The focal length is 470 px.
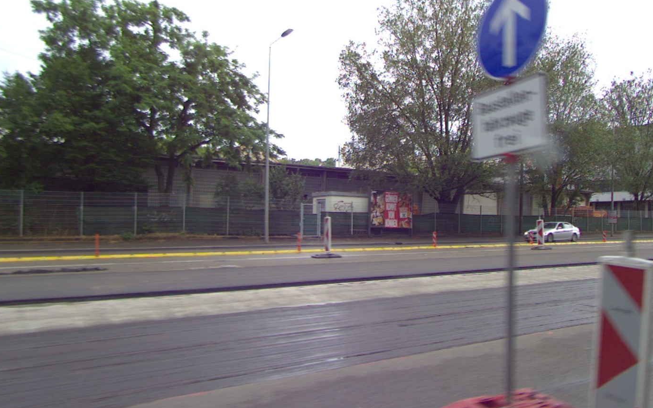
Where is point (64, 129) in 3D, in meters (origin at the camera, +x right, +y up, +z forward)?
(-12.86, 3.52, 23.03)

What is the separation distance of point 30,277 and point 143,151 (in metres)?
17.3

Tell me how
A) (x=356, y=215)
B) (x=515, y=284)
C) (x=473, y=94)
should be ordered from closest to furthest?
1. (x=473, y=94)
2. (x=515, y=284)
3. (x=356, y=215)

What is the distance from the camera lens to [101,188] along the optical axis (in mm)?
26928

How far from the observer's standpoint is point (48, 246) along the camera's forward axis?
19.0 metres

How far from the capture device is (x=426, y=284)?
9.71m

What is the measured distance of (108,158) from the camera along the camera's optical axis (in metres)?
26.7

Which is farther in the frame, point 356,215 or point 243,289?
point 356,215

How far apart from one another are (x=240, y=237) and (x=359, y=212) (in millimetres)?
9390

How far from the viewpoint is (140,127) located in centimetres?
2721

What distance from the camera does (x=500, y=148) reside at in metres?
2.99

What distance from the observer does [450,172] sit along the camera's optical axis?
37501mm

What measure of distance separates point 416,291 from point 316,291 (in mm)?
1910

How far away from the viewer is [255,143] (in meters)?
24.5

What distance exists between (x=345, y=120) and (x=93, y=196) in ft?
75.0

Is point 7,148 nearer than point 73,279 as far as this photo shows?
No

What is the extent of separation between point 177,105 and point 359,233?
46.7ft

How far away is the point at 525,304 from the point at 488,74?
5.71 meters

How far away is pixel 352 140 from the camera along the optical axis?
3364cm

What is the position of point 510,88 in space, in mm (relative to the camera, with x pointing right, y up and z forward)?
(1131, 683, 2893)

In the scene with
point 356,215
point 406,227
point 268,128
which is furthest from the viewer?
point 406,227

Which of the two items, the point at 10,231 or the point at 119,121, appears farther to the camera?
the point at 119,121

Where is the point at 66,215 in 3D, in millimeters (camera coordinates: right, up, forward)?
(-14379, -612, 25814)
